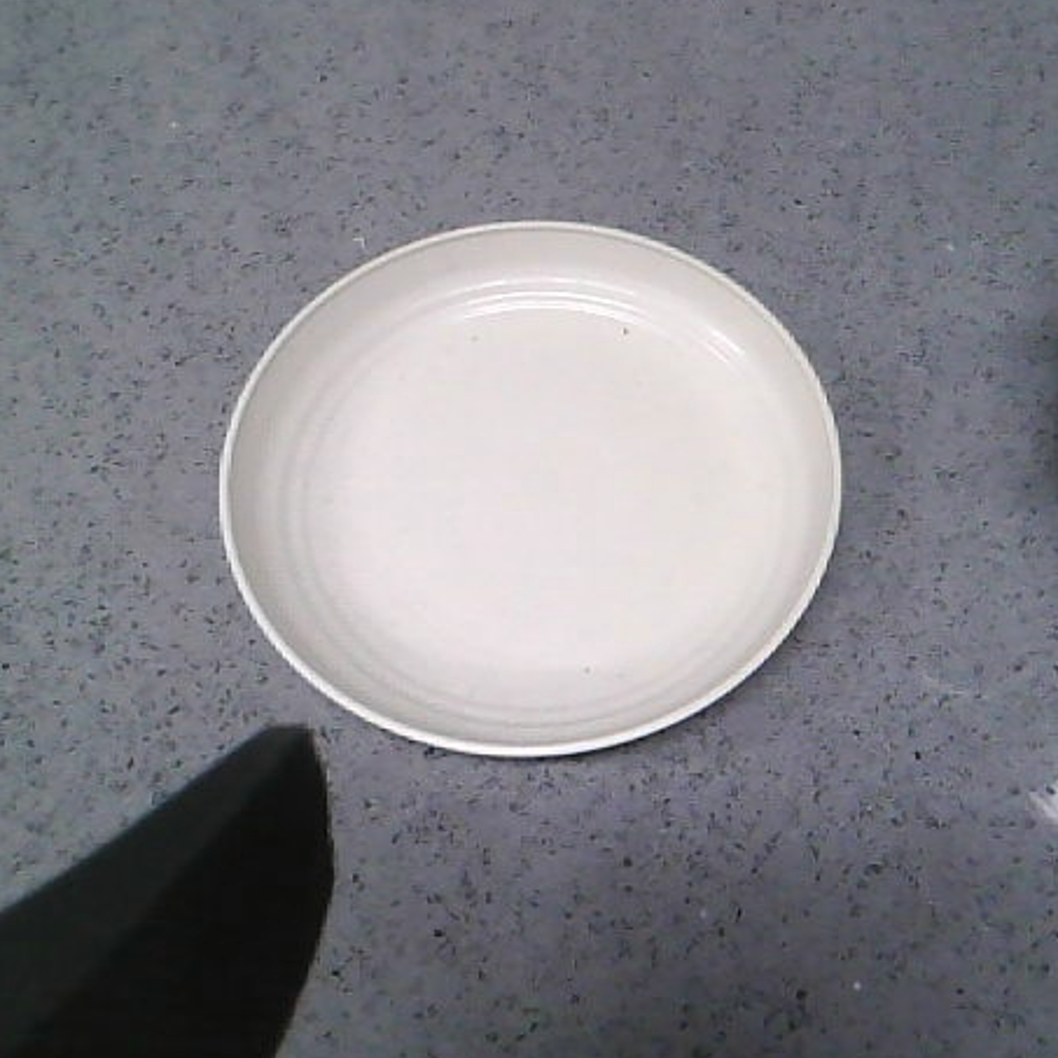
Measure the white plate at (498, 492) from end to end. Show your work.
Real size ≈ 19.2 cm
Edges: (222, 520), (838, 458)
Size in the image = √((838 - 222)² + (520 - 458)²) = 619 px
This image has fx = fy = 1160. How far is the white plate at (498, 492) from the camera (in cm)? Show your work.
Depth = focal length · real size / size in the image = 1160 · 19.2 / 619 = 36.0 cm
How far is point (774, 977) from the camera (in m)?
0.329
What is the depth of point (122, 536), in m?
0.378
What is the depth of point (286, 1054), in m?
0.310
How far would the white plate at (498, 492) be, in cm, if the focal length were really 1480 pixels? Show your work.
Depth = focal length · real size / size in the image = 1480 · 19.2 / 619 = 45.9 cm
